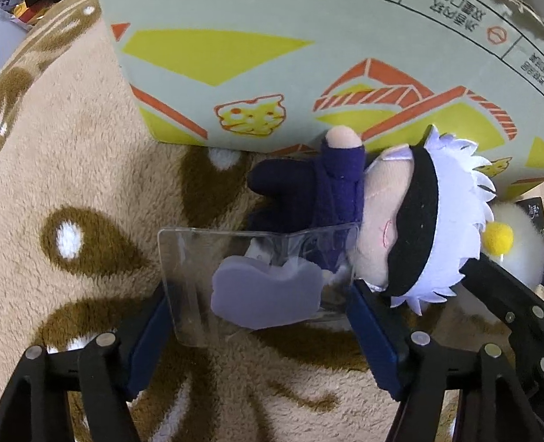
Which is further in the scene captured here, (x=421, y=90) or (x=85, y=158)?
(x=85, y=158)

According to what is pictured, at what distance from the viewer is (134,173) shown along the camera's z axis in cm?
11.9

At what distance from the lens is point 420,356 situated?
0.216 ft

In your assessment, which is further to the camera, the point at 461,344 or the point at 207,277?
the point at 461,344

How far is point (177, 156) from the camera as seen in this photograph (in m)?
0.12

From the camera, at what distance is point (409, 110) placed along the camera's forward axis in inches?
3.37

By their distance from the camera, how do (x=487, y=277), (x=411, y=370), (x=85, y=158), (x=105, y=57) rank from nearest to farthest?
(x=411, y=370), (x=487, y=277), (x=85, y=158), (x=105, y=57)

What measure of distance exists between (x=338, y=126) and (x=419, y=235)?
2.01 inches

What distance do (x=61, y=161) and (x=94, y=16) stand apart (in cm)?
16.9

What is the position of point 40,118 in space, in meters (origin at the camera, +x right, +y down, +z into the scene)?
(-0.158, -0.069, 0.127)

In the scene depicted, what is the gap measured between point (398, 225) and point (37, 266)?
0.17 m

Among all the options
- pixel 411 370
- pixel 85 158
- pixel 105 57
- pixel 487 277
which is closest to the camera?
pixel 411 370

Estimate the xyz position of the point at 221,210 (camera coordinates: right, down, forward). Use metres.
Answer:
(-0.023, -0.005, 0.123)

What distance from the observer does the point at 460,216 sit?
0.285ft

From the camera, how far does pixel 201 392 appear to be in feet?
0.35

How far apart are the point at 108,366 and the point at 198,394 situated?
0.202 feet

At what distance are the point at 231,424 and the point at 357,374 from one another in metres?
0.07

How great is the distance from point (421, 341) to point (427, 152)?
71mm

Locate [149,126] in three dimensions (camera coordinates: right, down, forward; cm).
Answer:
(-5.6, -4.3, 11.0)

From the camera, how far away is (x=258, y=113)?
0.324ft

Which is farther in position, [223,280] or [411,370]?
[223,280]

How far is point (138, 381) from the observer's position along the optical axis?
2.54 inches

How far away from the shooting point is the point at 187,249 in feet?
0.31
